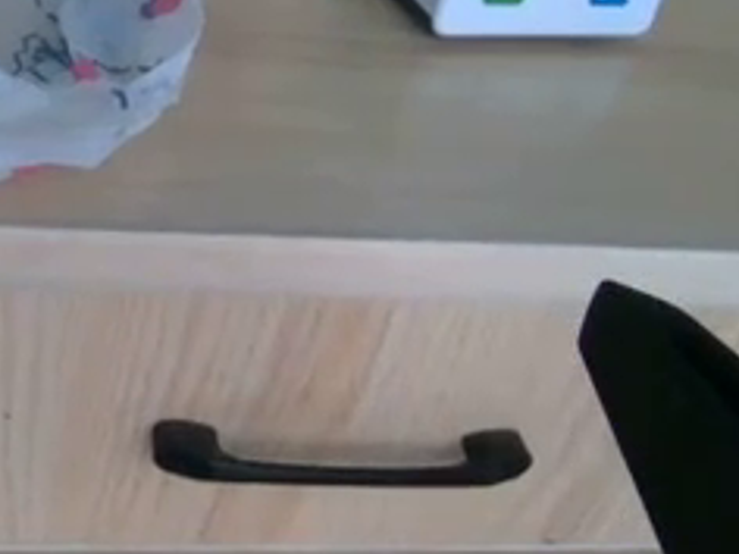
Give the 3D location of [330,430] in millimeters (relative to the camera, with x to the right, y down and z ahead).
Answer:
(-14, 54, 365)

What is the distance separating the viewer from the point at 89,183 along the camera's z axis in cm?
29.8

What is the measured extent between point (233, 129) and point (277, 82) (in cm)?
3.6

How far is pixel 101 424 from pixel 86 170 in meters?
0.093

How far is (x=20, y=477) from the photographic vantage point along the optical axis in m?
0.349

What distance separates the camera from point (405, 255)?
31.0 cm

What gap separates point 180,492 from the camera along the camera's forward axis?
0.372 meters

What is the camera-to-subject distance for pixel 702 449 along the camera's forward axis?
0.117 meters

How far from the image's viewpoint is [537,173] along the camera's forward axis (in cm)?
34.9

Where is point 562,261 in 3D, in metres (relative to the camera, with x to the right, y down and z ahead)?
(0.055, -0.004, 0.326)

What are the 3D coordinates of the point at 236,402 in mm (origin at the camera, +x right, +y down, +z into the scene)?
(-45, 43, 347)

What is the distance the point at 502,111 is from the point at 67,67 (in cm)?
15.1

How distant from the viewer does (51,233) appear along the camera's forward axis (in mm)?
282

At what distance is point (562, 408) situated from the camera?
0.380m

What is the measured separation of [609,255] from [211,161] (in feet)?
0.396

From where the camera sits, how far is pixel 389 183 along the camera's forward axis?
32.5cm

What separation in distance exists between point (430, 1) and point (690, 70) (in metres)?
0.101
